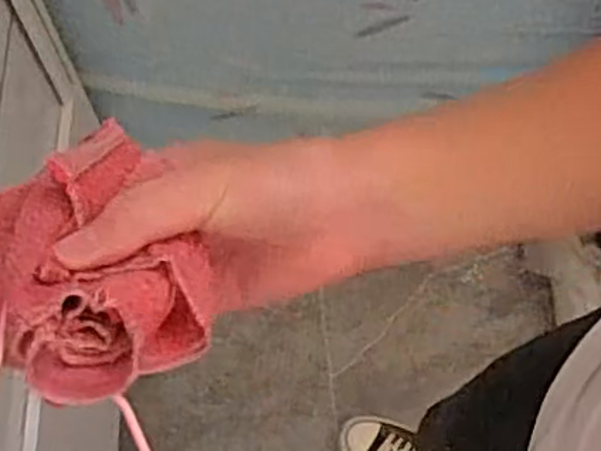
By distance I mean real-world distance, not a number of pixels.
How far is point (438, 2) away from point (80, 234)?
39.16 inches

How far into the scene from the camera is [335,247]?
0.380 metres

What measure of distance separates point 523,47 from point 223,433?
833 millimetres

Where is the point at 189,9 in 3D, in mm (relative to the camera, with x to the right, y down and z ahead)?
(-165, -320, 1204)

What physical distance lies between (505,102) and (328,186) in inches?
4.16

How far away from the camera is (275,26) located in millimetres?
1251

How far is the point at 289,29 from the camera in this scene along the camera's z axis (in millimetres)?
1259

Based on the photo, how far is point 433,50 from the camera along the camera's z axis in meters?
1.321

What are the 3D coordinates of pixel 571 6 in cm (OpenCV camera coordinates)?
(41.7, -33.6, 125.1)

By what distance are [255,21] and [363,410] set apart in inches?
27.22

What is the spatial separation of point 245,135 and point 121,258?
1.088m

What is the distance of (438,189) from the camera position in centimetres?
37.7

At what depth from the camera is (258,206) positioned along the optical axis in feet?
1.165

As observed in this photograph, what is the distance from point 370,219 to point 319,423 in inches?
44.25

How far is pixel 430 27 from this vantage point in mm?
1275

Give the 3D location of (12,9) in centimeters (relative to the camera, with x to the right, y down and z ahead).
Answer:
(-35.6, -26.7, 100.3)

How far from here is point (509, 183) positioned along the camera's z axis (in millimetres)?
390

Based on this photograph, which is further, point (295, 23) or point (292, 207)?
point (295, 23)

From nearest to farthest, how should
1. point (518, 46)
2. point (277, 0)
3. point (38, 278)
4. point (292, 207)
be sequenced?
point (38, 278) → point (292, 207) → point (277, 0) → point (518, 46)

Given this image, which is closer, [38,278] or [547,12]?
[38,278]

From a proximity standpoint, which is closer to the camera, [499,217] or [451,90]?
[499,217]

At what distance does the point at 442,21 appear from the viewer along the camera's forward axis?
4.150 feet

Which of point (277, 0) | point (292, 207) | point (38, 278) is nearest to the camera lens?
point (38, 278)
